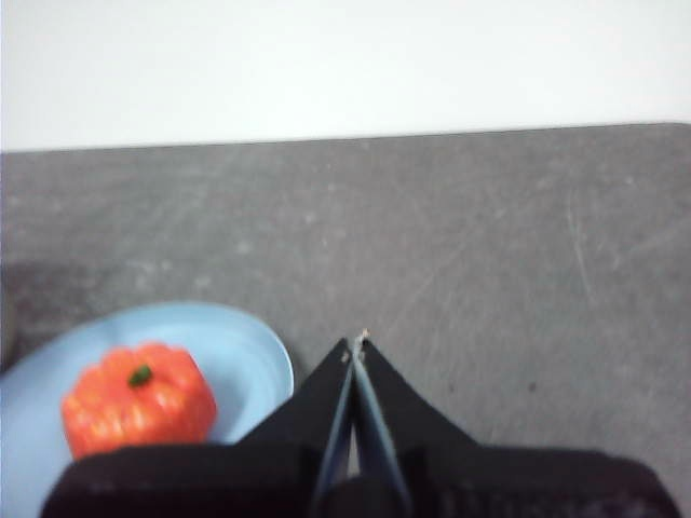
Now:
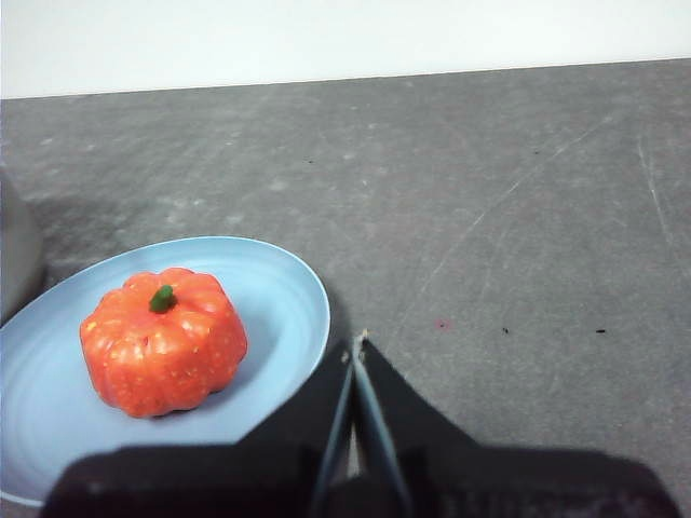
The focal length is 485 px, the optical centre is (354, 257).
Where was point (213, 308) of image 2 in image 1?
[185, 381]
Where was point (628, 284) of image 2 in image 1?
[556, 343]
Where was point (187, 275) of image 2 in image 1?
[161, 352]
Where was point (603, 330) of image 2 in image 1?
[534, 388]
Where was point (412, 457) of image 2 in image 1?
on the gripper
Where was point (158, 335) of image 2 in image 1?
[135, 410]
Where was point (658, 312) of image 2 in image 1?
[580, 369]
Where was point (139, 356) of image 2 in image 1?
[119, 431]
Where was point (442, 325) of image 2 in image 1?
hidden
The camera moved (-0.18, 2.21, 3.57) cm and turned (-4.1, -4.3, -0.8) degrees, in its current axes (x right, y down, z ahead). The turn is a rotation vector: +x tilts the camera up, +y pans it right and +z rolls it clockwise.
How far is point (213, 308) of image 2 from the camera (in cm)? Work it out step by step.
In image 1: (185, 381)
Lens distortion: small
With the camera's turn undone = (185, 381) rotated by (4.1, 4.3, 0.8) degrees = (226, 340)
Disparity in y = 340 − 308 = 32 px
Pixels from centre = 340 − 257 = 83 px
Depth = (focal length × move down − pixels from centre × move ahead) / disparity = (485 × 2.21 − 83 × 3.57) / 32 = (1071.85 − 296.31) / 32 = 775.54 / 32 = 24.2 cm
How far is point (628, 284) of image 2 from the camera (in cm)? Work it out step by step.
In image 1: (556, 343)
Lens distortion: small
With the camera's turn undone = (556, 343) rotated by (4.1, 4.3, 0.8) degrees = (597, 313)
Disparity in x = 597 − 628 = -31 px
Pixels from centre = 597 − 354 = 243 px
Depth = (focal length × move right − pixels from centre × move ahead) / disparity = (485 × (-0.18) − 243 × 3.57) / (-31) = (-87.3 − 867.51) / (-31) = -954.81 / (-31) = 30.8 cm
